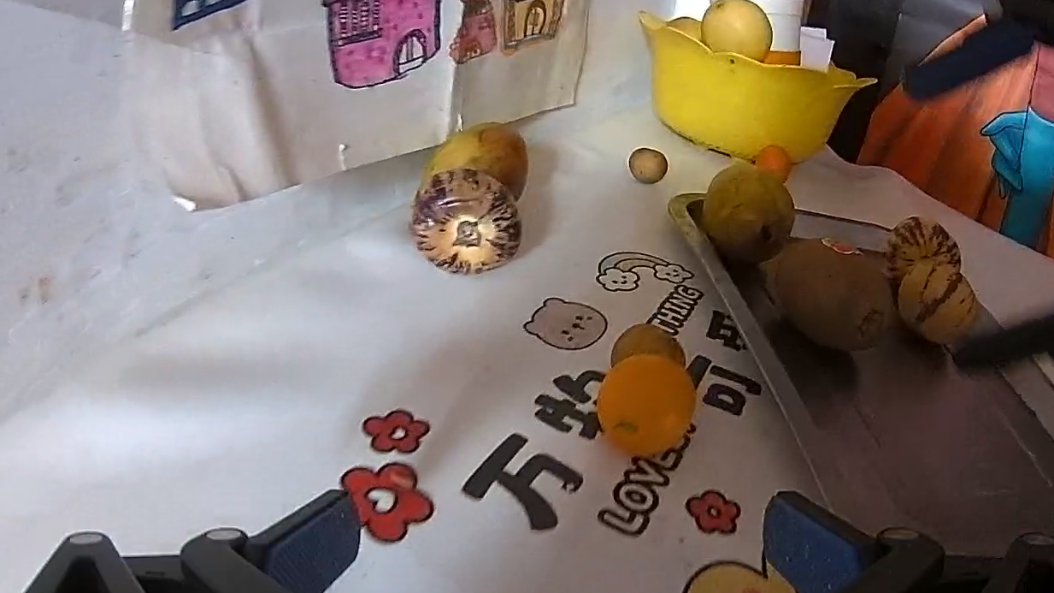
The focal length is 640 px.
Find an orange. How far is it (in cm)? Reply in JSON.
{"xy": [648, 396], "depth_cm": 20.5}
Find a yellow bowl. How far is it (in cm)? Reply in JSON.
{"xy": [738, 106], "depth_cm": 47.1}
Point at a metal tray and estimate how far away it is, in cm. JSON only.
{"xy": [975, 461], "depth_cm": 23.9}
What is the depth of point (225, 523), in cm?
16.1
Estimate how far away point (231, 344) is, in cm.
22.4
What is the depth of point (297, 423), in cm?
20.0
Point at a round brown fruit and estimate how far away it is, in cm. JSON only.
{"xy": [468, 229], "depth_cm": 27.6}
